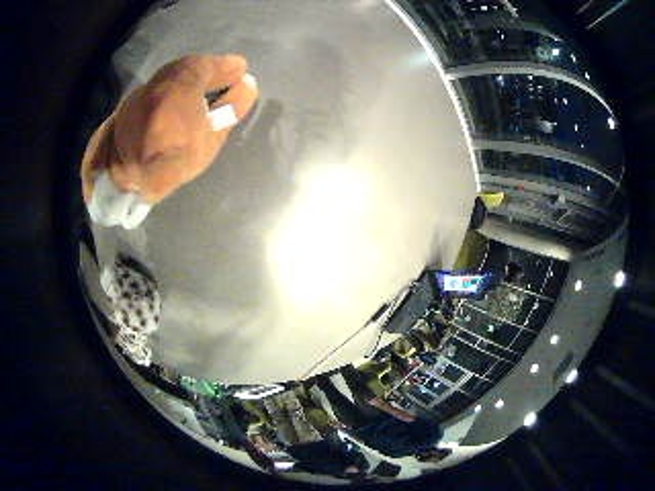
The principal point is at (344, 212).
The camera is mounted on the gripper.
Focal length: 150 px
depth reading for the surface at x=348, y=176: 22 cm
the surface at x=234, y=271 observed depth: 14 cm
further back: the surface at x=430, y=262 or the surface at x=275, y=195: the surface at x=430, y=262
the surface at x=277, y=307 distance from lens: 18 cm
